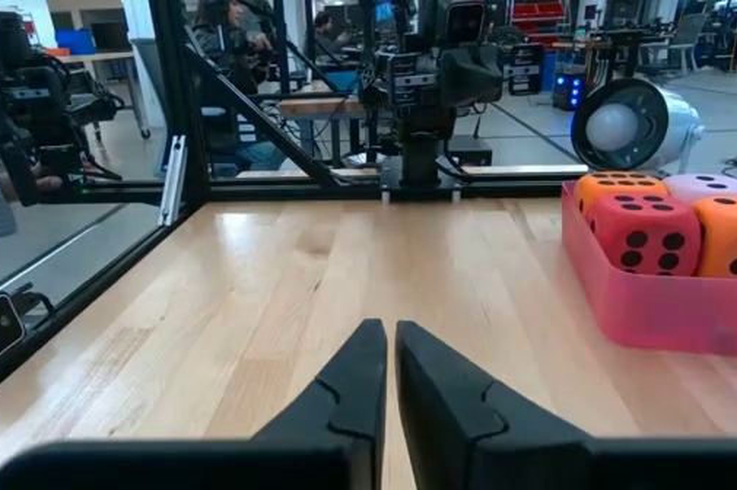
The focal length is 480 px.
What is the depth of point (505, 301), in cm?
44.4
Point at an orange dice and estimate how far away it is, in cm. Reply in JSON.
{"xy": [606, 183], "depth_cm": 49.4}
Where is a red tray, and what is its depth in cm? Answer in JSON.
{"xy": [693, 314], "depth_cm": 34.9}
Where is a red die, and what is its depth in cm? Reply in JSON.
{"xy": [645, 226], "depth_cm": 40.4}
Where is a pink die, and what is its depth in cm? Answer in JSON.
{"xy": [691, 187], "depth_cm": 46.7}
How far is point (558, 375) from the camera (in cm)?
34.6
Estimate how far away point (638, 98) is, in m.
0.545
